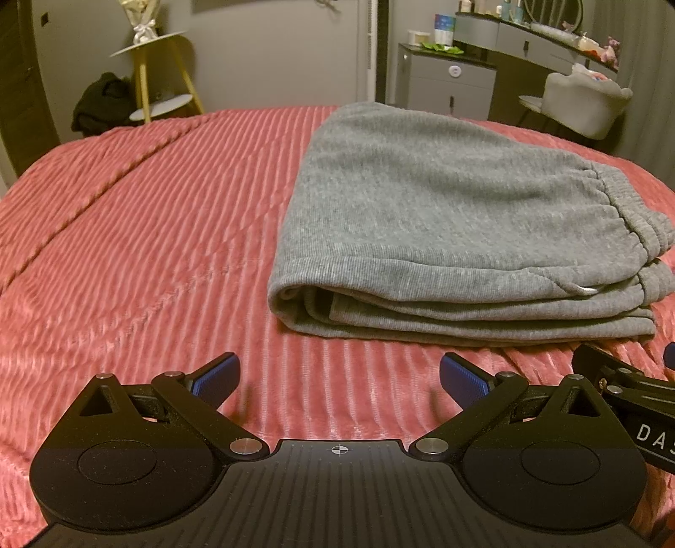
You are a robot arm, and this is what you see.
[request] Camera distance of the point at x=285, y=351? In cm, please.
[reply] 19.2 cm.
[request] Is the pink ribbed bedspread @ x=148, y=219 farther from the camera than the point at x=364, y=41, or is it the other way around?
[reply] The point at x=364, y=41.
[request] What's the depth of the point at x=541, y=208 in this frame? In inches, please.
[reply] 7.6 in.
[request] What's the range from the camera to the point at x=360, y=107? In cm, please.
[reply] 29.1 cm.
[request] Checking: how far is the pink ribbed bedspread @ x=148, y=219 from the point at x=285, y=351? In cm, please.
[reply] 22.2 cm.
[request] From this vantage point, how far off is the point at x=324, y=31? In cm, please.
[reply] 135.3 cm.
